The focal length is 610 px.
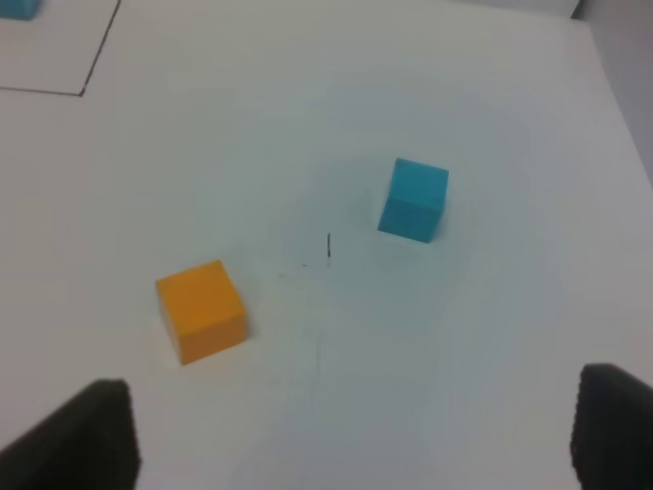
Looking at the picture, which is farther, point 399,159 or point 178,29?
point 178,29

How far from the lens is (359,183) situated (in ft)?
1.62

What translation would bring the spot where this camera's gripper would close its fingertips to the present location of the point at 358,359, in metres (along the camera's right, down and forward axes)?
(0.017, 0.040, 0.273)

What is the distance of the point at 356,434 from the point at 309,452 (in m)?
0.03

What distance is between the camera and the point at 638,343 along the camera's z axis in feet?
1.40

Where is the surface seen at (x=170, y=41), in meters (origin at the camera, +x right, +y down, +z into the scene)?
(-0.145, -0.197, 0.588)

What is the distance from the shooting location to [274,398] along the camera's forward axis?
0.37 meters

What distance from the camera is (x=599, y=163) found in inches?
21.41

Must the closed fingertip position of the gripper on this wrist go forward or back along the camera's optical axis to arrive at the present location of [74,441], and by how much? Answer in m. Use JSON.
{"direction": "back", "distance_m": 0.024}

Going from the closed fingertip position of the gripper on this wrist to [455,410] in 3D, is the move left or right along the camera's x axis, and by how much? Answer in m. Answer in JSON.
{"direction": "right", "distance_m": 0.076}

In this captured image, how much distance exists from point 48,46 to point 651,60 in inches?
21.55

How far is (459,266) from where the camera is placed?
1.481 feet

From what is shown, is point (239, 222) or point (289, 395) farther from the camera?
point (239, 222)

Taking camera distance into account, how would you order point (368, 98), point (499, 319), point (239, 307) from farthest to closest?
point (368, 98), point (499, 319), point (239, 307)

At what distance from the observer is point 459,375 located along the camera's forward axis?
394 mm

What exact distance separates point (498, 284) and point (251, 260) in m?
0.18

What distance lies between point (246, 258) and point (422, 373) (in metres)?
0.14

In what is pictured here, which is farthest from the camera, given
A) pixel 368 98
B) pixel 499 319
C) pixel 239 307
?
pixel 368 98

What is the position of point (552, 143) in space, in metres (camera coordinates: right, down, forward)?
(0.204, -0.095, 0.555)

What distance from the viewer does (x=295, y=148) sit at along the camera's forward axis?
512 mm

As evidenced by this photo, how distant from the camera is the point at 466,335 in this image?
0.41 meters

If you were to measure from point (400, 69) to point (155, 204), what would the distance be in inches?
11.18

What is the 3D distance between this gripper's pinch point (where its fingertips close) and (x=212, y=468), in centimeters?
24.5

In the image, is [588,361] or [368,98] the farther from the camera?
[368,98]

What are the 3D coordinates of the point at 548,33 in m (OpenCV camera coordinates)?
(0.244, -0.235, 0.676)

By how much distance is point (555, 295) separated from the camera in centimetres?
44.5
